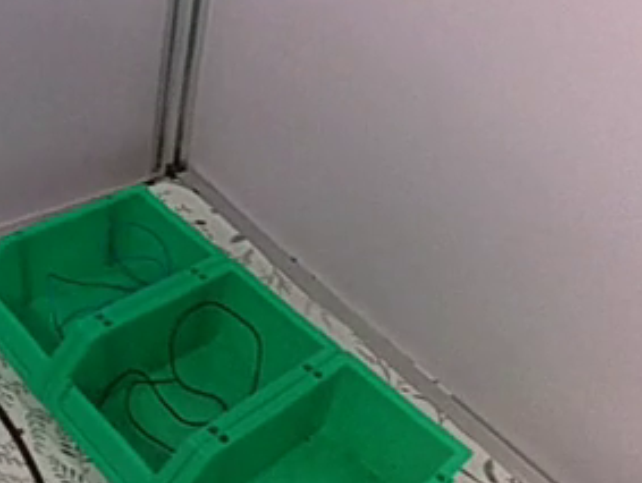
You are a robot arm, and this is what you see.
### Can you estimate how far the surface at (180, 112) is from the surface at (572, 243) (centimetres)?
46.2

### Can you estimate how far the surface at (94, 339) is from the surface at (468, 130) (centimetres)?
31.3

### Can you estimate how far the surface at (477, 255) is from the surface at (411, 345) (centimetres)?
12.6

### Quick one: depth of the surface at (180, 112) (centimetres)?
82.3

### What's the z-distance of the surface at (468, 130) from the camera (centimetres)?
57.4

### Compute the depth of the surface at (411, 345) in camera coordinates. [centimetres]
69.0

